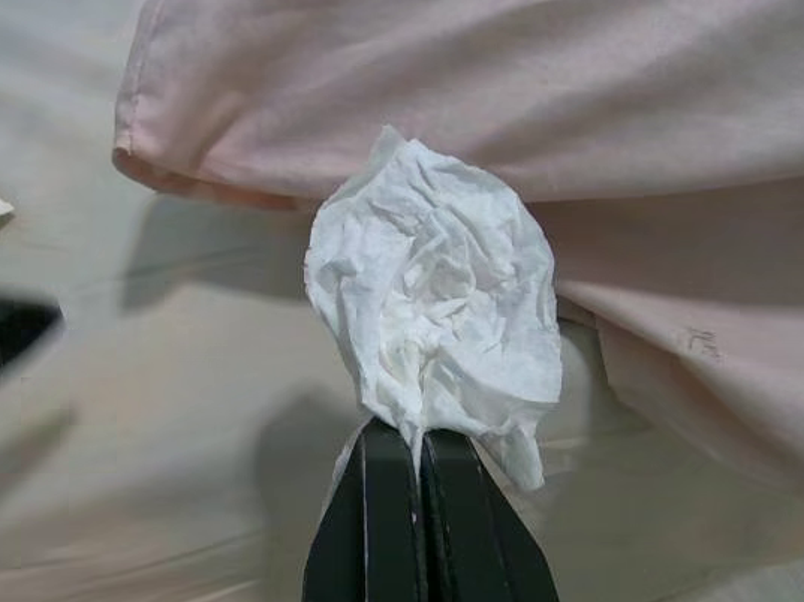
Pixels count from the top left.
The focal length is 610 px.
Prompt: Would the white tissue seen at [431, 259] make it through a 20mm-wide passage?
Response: No

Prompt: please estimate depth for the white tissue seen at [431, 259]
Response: 11.4cm

